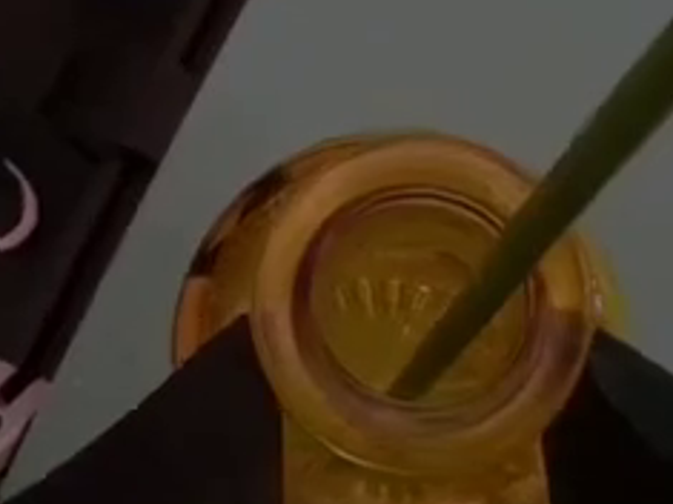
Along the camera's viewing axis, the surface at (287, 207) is 10 cm out.
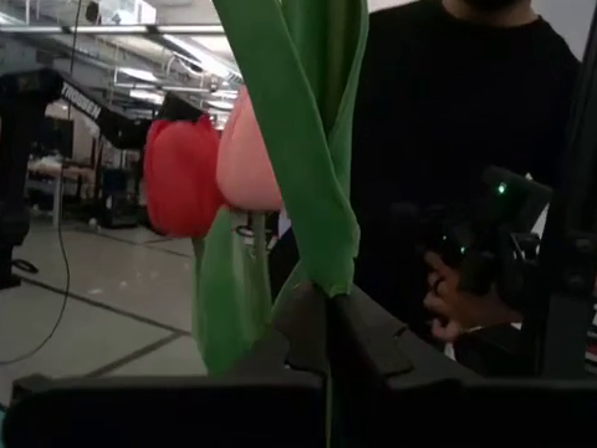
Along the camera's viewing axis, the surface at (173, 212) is 15 cm out.
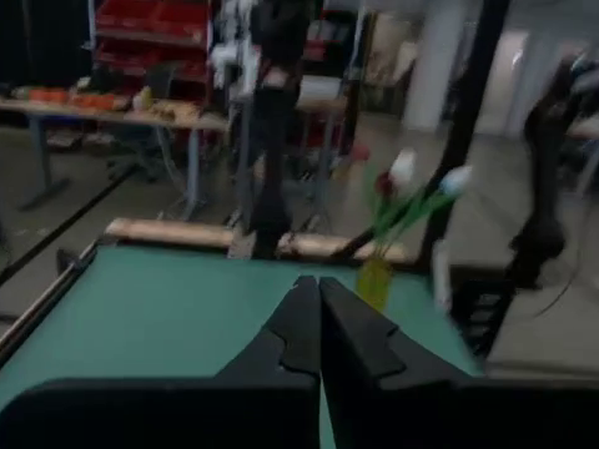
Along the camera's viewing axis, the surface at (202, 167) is 369 cm out.
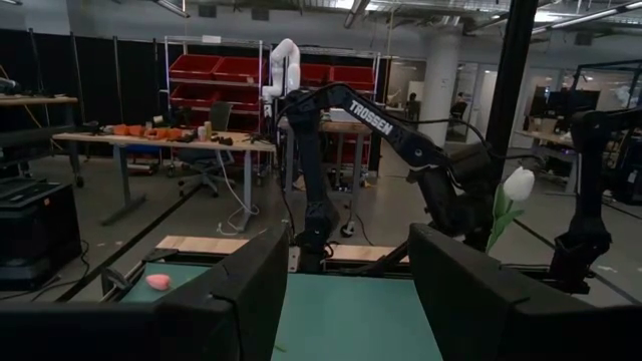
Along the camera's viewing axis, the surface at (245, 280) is 7 cm out.
